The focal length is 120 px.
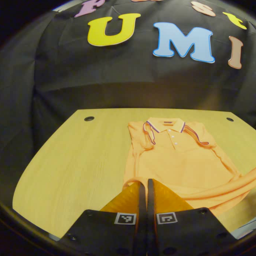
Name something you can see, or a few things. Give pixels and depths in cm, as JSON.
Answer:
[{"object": "black cloth wall", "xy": [131, 78], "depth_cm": 65.7}, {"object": "pale wooden table", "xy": [76, 159], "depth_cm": 37.4}]

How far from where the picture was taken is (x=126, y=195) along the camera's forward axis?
0.343 feet

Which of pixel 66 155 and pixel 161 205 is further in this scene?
pixel 66 155

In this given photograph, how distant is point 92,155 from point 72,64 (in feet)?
2.295

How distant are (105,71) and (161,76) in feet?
1.132

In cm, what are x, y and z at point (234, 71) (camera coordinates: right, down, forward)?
(74.3, -48.3, 49.3)

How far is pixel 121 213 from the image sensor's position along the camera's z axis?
0.068 metres

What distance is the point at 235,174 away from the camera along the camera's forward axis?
23.0 cm

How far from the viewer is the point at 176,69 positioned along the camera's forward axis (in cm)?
58.8

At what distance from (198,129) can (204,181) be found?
11.62 inches

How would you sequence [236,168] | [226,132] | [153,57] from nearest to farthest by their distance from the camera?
[236,168], [226,132], [153,57]

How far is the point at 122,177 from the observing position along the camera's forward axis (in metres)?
0.307

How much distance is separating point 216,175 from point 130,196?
0.314m

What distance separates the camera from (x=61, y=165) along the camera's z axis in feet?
1.128

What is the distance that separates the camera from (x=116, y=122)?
0.603m

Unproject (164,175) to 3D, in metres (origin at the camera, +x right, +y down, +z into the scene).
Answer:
(0.098, 0.152, 0.296)

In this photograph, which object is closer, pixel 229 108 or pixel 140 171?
pixel 140 171

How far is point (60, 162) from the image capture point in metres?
0.358
